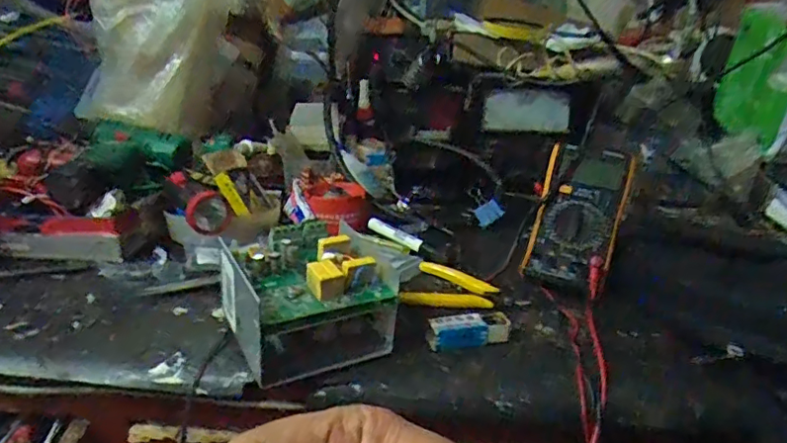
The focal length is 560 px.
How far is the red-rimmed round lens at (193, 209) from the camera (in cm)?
60.4
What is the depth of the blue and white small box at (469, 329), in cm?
46.9
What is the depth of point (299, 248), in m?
0.427
